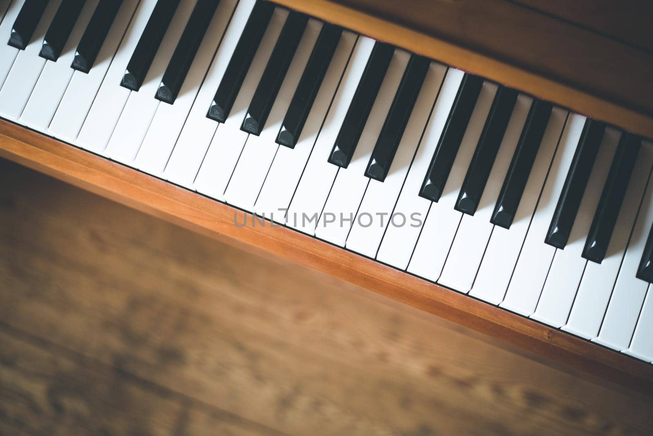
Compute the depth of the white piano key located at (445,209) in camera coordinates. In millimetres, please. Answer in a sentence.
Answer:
The white piano key located at (445,209) has a depth from the camera of 402 millimetres.
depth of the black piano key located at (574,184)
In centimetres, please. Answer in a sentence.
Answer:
The black piano key located at (574,184) is at a depth of 40.2 centimetres.
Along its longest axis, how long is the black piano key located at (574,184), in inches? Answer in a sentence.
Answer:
The real-world length of the black piano key located at (574,184) comes to approximately 3.7 inches.
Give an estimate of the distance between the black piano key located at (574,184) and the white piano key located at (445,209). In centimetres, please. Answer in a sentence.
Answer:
As the crow flies, the black piano key located at (574,184) to the white piano key located at (445,209) is 9.4 centimetres.
